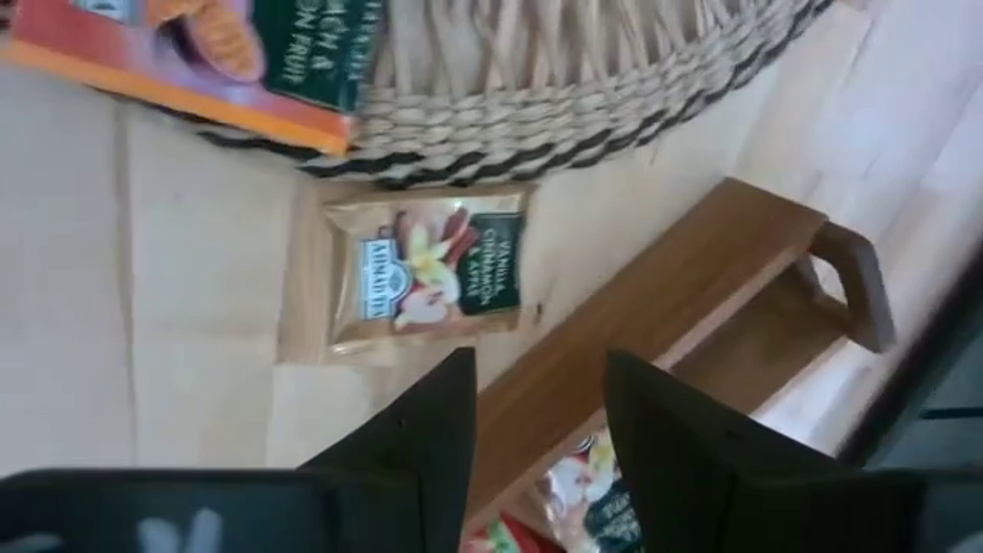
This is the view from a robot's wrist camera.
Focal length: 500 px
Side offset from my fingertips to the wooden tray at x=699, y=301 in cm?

For the wooden tray at x=699, y=301: 6.5 cm to the right.

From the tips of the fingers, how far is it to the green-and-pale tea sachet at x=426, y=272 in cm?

About 7.9 cm straight-line.

